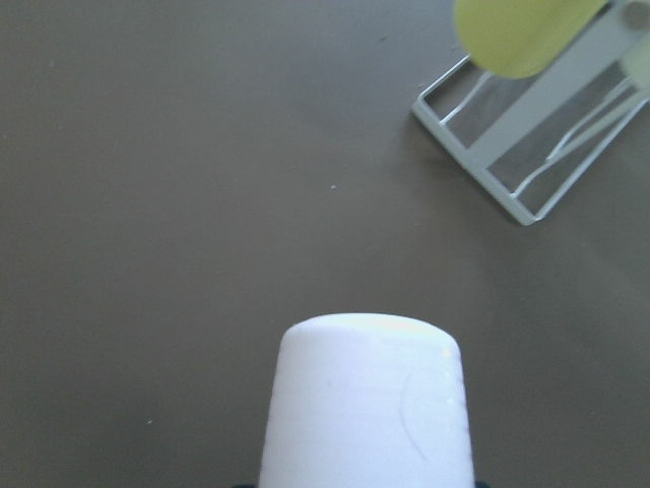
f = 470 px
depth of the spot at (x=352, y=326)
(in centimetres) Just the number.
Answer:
11.4
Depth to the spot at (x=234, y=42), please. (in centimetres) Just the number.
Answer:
33.7
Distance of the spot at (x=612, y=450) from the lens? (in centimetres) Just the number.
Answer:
32.1
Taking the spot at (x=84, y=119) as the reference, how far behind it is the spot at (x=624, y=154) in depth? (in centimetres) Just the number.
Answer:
5.6
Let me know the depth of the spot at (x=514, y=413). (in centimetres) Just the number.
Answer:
31.6
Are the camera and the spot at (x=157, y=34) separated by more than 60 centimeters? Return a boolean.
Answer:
False
